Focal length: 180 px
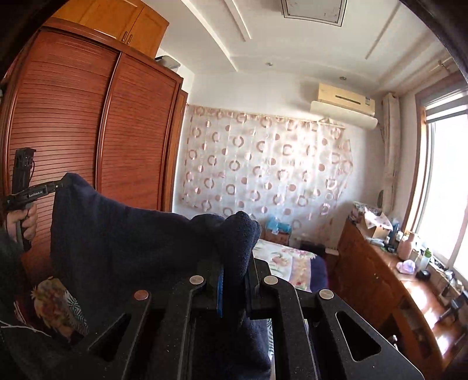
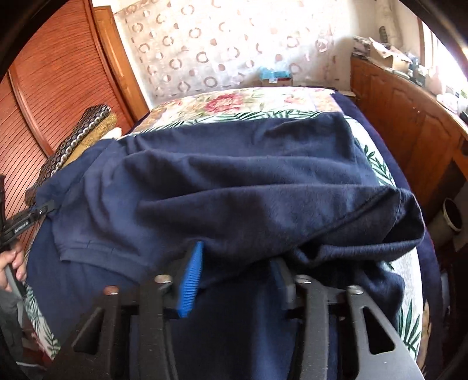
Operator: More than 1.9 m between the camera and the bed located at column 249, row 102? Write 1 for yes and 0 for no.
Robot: 0
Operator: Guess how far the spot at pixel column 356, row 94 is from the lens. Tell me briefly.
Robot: 1.29 m, roughly.
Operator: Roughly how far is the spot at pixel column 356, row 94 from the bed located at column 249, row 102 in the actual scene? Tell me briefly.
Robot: Estimated: 1.23 m.
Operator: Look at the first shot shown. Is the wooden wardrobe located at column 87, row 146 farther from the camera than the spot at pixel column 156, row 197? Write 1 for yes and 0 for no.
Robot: 0
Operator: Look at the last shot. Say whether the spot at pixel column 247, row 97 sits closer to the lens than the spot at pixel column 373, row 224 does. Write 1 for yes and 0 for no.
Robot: 0
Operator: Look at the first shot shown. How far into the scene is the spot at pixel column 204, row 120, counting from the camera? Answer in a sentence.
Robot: It's about 2.37 m away.
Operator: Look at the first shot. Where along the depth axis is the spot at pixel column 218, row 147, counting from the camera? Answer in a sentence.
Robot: I'd say 2.38 m.
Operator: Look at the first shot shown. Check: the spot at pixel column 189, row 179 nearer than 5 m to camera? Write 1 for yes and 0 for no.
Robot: 1
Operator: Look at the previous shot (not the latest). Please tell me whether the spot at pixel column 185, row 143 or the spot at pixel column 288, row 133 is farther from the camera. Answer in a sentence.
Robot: The spot at pixel column 185, row 143 is further away.
